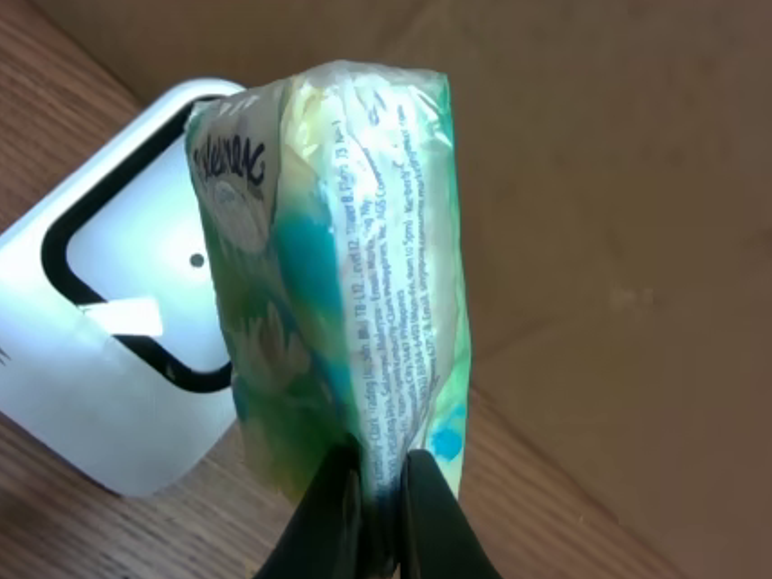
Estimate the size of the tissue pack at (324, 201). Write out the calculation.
Physical size ≈ 5.4 cm
Endpoints: (313, 69), (346, 446)
Apparent size = √((346 − 313)² + (446 − 69)²) = 378 px
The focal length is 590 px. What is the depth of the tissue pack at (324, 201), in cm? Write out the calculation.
Distance = focal length × physical size / apparent size = 590 × 5.4 / 378 = 8.4 cm
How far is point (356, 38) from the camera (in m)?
0.222
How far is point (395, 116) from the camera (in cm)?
8.1
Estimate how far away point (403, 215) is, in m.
0.083
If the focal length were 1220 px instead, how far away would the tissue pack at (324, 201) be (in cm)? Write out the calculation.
Distance = focal length × physical size / apparent size = 1220 × 5.4 / 378 = 17.4 cm
